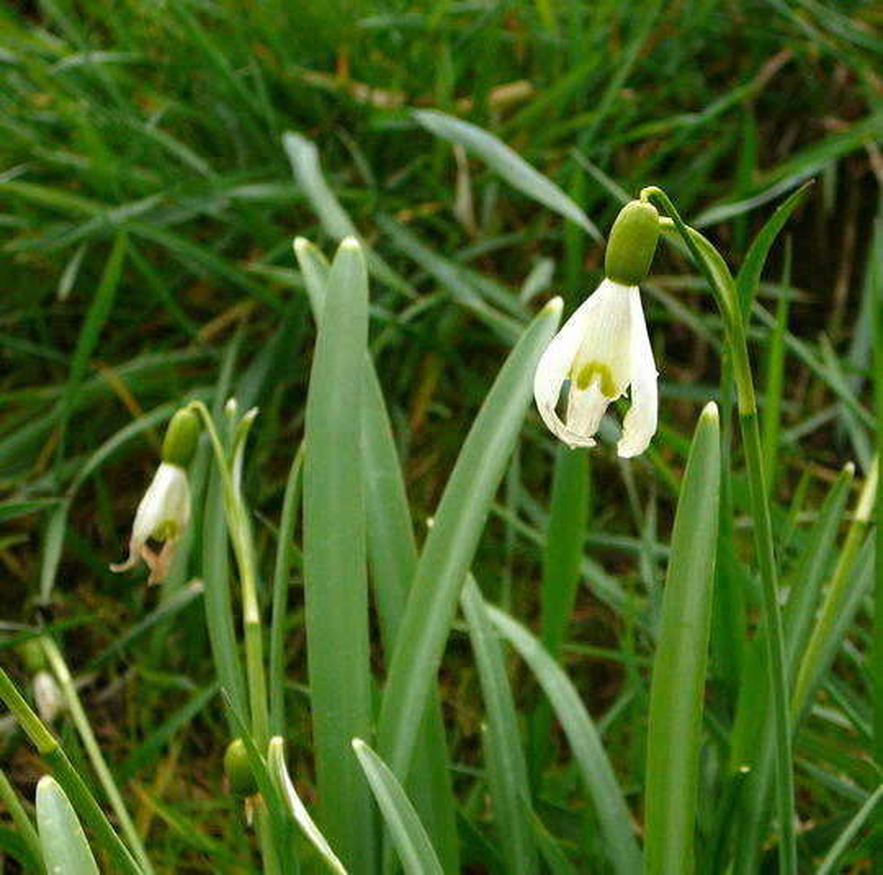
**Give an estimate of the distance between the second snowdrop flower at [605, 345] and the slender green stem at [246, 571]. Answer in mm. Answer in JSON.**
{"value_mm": 84}

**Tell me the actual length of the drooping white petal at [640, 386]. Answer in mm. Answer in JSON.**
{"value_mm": 21}

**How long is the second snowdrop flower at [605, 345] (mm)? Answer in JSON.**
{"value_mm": 33}

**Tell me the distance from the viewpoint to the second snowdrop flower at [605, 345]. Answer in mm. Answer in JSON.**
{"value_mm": 264}

